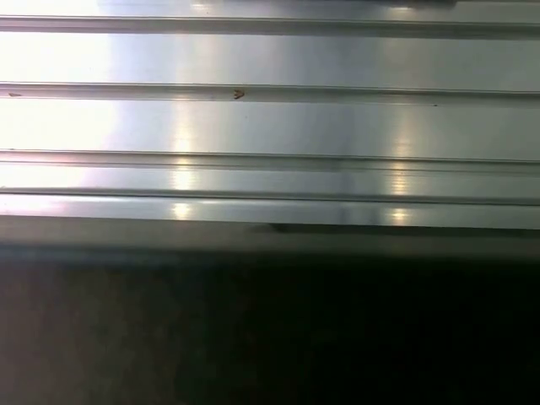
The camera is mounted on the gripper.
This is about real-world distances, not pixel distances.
The distance of the spot at pixel [413, 103] from the spot at pixel [437, 112] is about 0.015 metres.
In the real scene, the spot at pixel [349, 188] and the spot at pixel [413, 18] are separated by 0.105 metres, point to point.
The estimated depth of the spot at pixel [202, 217] from the camera is 0.206 metres.
Along the camera's viewing axis, the spot at pixel [413, 18] is 0.193 metres out.
The distance from the camera to the spot at pixel [413, 103] is 0.197 metres.
From the lens, the spot at pixel [437, 112] is about 0.197 metres away.
The spot at pixel [349, 188] appears at a camera distance of 0.204 metres.
